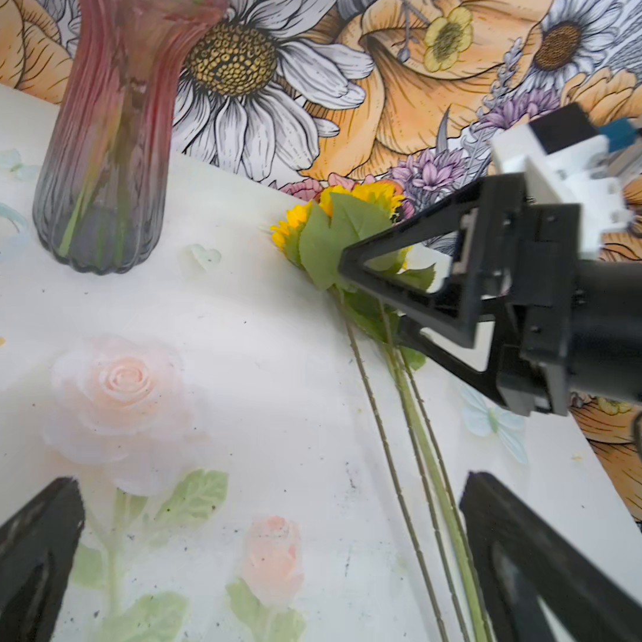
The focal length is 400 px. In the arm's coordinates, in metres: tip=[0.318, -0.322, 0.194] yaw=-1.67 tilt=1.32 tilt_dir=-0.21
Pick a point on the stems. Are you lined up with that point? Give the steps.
Stems: at (410, 420)
Going straight down, the gripper lands at: (134, 629)
Error right in the picture ≈ 0.226 m
Error up in the picture ≈ 0.162 m
Picture right, in the arm's axes = (cos(yaw), sin(yaw)) = (cos(-1.67), sin(-1.67)) = (-0.099, -0.995)
Picture up, in the arm's axes = (-sin(yaw), cos(yaw)) = (0.995, -0.099)
Move = error right × picture right + error up × picture up = 0.226 × (-0.099, -0.995) + 0.162 × (0.995, -0.099) = (0.139, -0.241) m
Target = tip + move = (0.318, -0.322) + (0.139, -0.241) = (0.457, -0.563) m
Length of the move = √(0.139² + (-0.241)²) = 0.278 m
Lined up (within 0.02 m)? 0.278 ≥ 0.02, so no
